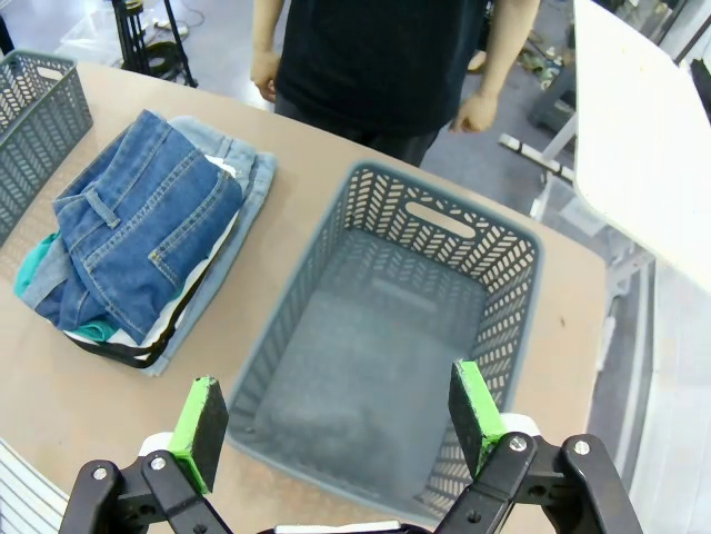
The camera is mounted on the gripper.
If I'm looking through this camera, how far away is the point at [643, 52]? Close to 101.4 centimetres.
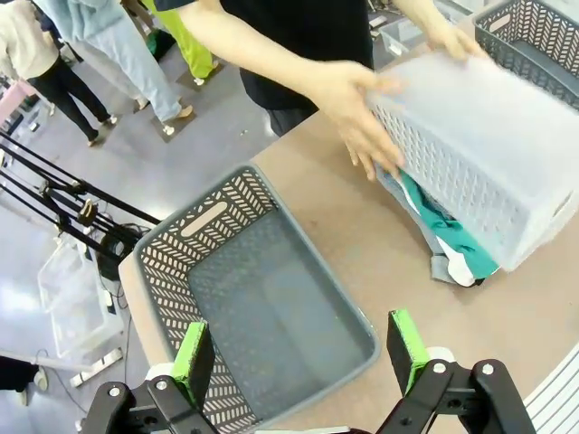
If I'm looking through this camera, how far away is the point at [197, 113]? Close to 214.8 centimetres.
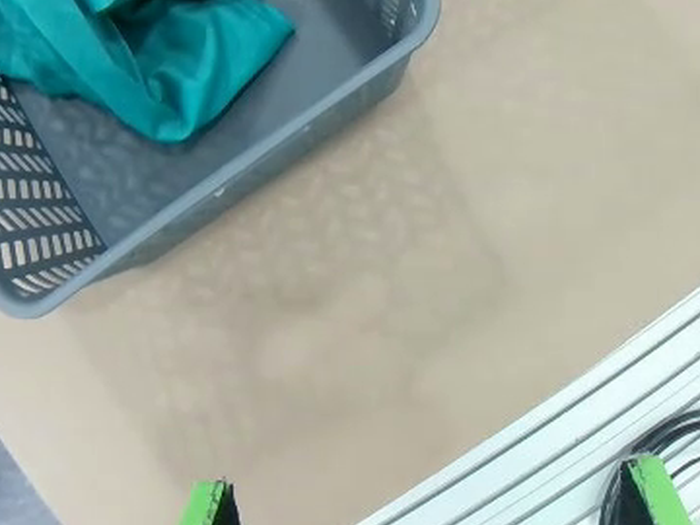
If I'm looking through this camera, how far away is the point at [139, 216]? Close to 39.2 centimetres.
